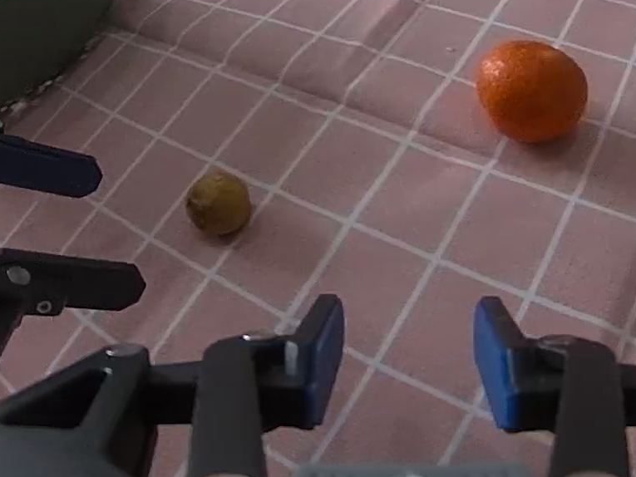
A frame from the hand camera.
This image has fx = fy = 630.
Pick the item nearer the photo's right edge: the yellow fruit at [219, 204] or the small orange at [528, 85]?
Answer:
The small orange.
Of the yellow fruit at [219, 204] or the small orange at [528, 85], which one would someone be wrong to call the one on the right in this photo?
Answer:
The yellow fruit.
